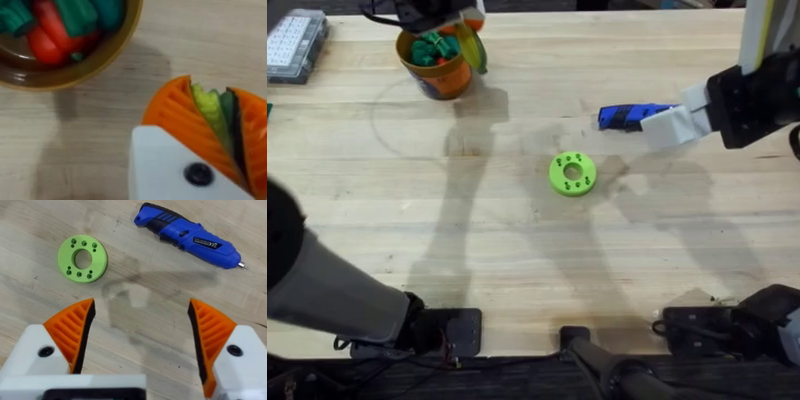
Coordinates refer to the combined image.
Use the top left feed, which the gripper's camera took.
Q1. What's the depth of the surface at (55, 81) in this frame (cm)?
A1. 27 cm

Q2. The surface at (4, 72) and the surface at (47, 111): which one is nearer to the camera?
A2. the surface at (4, 72)

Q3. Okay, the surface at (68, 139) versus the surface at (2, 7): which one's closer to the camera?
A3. the surface at (2, 7)

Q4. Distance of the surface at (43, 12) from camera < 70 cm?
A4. yes

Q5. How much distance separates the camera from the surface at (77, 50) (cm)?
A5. 29 cm

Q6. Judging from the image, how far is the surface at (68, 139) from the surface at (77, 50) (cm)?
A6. 10 cm

